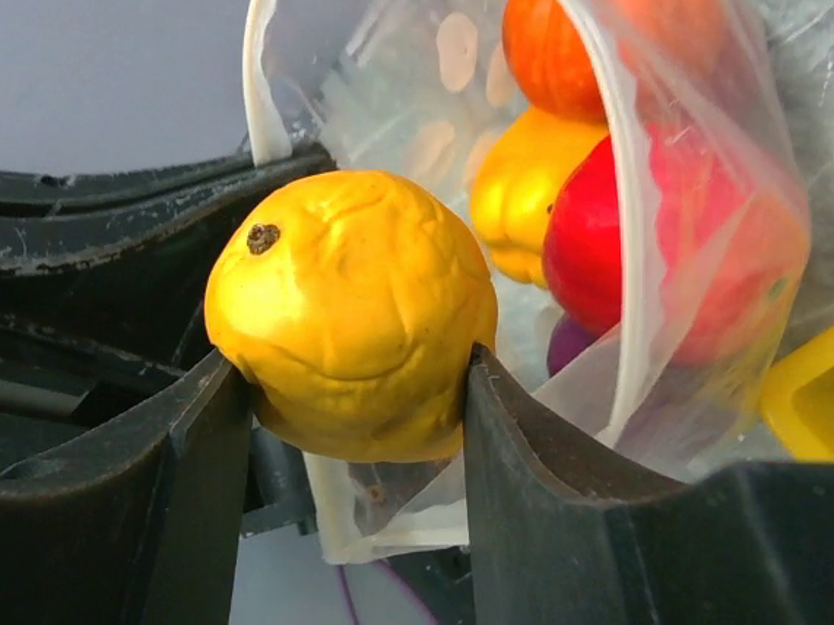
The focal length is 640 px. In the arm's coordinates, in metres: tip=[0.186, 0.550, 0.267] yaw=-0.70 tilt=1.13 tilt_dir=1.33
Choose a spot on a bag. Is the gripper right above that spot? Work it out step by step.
Bag: at (408, 29)
Where the gripper would land: (699, 332)
Error right in the image ≈ -0.039 m
Error up in the image ≈ 0.111 m
Image right, in the arm's axes = (cos(yaw), sin(yaw)) = (cos(-0.70), sin(-0.70)) = (0.765, -0.644)
Image up, in the arm's axes = (-sin(yaw), cos(yaw)) = (0.644, 0.765)
Move = error right × image right + error up × image up = -0.039 × (0.765, -0.644) + 0.111 × (0.644, 0.765) = (0.042, 0.110) m
Goal = tip + move = (0.186, 0.550) + (0.042, 0.110) = (0.228, 0.660) m
Length of the move = √(0.042² + 0.110²) = 0.118 m
Lined up (within 0.02 m)? 0.118 ≥ 0.02, so no
